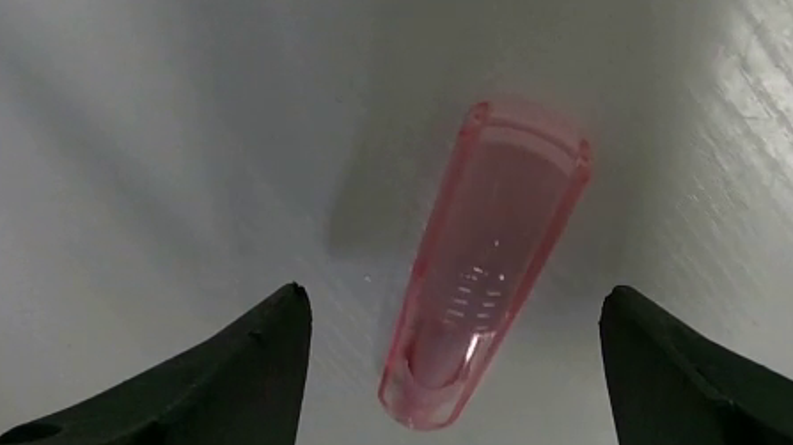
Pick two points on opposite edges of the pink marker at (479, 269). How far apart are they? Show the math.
Actual size ≈ 2.5 cm
Endpoints: (422, 240), (527, 293)
Apparent size = √((527 - 422)² + (293 - 240)²) = 118 px
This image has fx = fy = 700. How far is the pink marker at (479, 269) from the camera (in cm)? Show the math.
Depth = focal length × actual size / apparent size = 700 × 2.5 / 118 = 14.8 cm
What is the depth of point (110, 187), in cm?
16.4
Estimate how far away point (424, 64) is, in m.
0.140
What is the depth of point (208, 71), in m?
0.148
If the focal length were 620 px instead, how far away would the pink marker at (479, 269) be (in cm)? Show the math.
Depth = focal length × actual size / apparent size = 620 × 2.5 / 118 = 13.1 cm
